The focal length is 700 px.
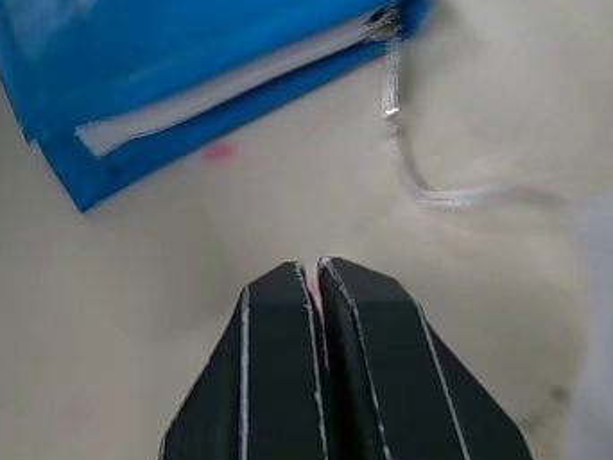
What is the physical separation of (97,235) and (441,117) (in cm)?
7.6

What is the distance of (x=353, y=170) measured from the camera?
0.479 feet

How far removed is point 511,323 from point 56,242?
3.47 inches

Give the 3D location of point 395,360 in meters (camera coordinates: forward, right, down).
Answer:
(0.070, 0.008, 0.013)

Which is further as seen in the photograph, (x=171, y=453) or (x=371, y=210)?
(x=371, y=210)

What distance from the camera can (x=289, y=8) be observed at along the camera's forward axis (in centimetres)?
14.2

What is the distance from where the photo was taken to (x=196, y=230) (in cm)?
14.0

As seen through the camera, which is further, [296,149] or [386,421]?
[296,149]

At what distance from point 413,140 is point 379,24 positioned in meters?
0.027

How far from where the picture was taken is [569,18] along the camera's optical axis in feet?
0.540

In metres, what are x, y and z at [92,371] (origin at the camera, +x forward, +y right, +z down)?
(0.126, -0.039, 0.026)

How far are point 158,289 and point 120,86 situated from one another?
0.127 feet

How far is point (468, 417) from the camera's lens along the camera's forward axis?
0.217 ft

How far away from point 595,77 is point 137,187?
101 millimetres

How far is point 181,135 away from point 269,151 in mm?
19

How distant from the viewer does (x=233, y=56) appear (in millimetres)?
136

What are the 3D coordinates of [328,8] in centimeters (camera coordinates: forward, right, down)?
(14.2, 0.4, -4.4)

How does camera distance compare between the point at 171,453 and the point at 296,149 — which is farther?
the point at 296,149

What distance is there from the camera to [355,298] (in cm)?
8.0

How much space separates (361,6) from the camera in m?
0.144

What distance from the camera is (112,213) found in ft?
0.462
